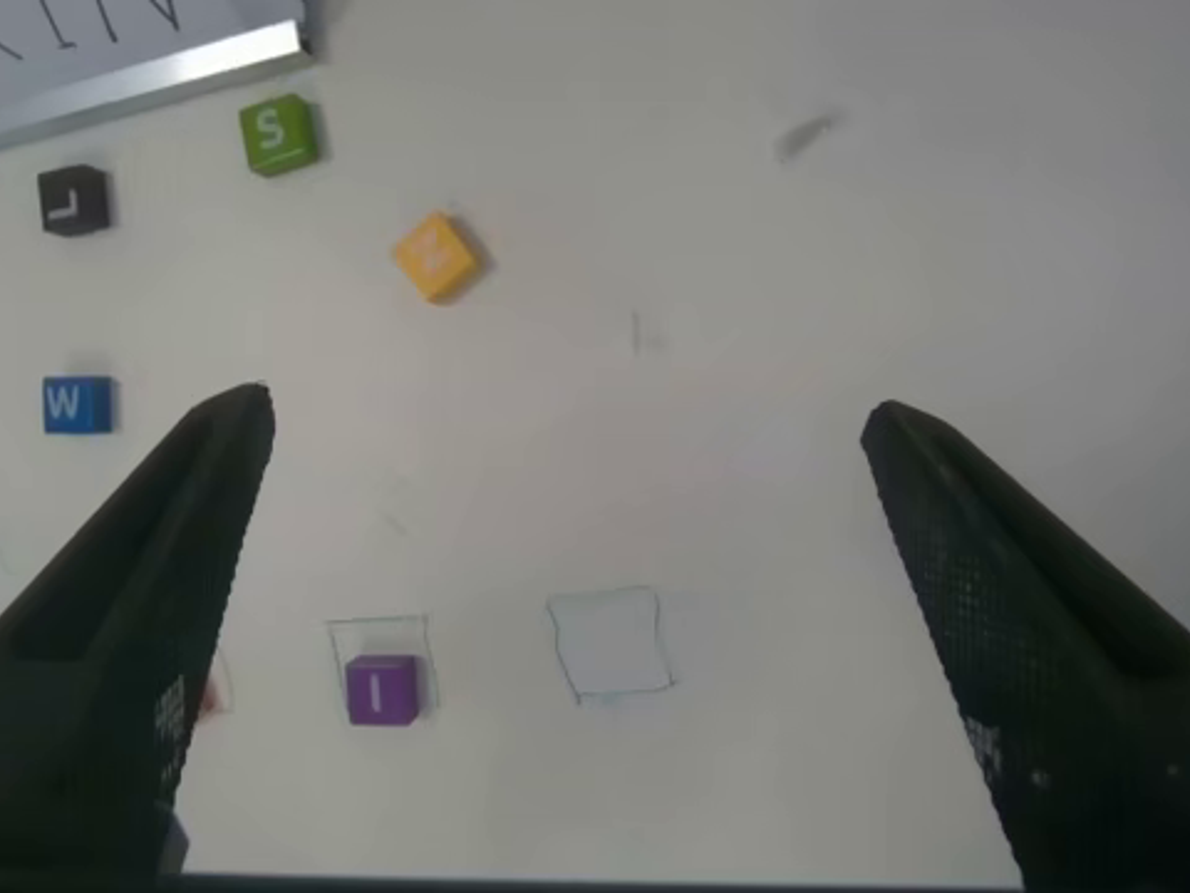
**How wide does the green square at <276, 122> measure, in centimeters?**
3

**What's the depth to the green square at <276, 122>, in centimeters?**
37

